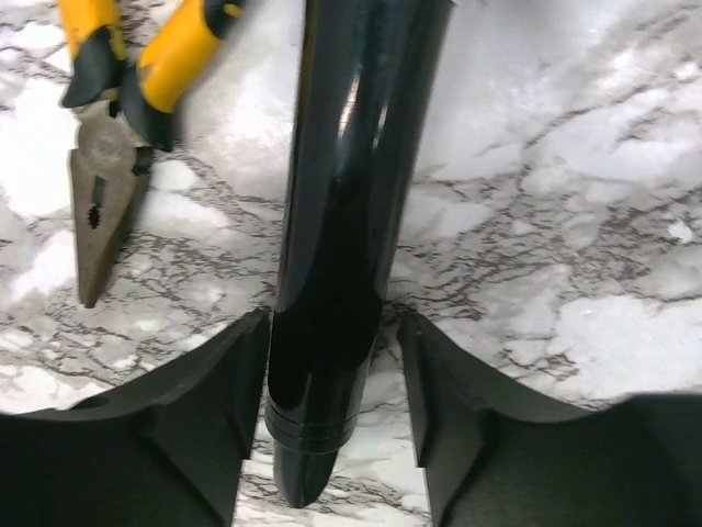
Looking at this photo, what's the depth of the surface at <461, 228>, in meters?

about 0.139 m

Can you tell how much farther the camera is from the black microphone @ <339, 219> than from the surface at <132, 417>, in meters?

about 0.050 m

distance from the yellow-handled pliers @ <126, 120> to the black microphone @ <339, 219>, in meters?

about 0.070 m

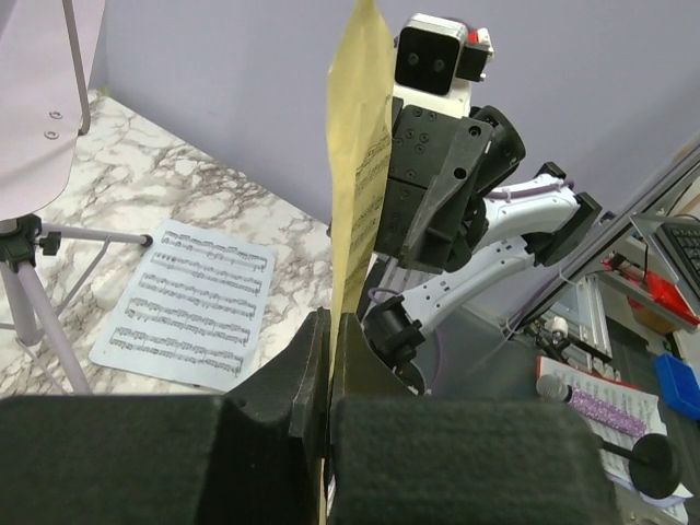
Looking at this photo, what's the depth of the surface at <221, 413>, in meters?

about 0.039 m

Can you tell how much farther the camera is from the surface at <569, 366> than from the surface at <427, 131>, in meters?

about 0.610 m

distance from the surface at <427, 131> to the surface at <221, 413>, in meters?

about 0.271 m

